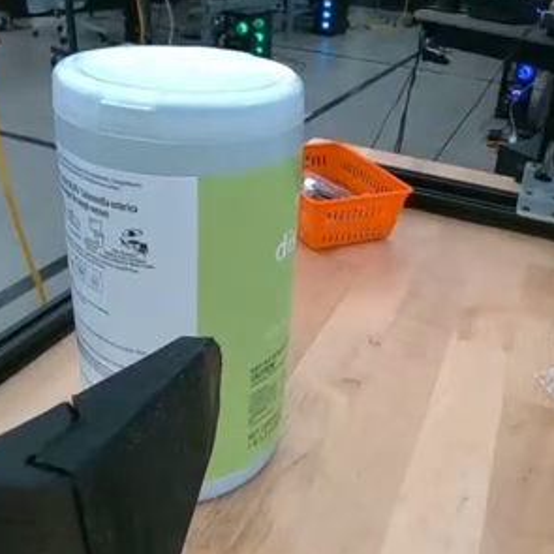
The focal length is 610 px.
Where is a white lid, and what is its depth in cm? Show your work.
Pixel: (179, 79)
Opposite edges: (53, 93), (301, 93)
Size in the image = 301 - 53 = 248 px
Actual size: about 9.8 cm
Depth = focal length * actual size / size in the image = 610 * 9.8 / 248 = 24.1 cm
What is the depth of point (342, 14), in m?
5.719
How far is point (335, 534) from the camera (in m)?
0.311
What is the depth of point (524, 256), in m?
0.610
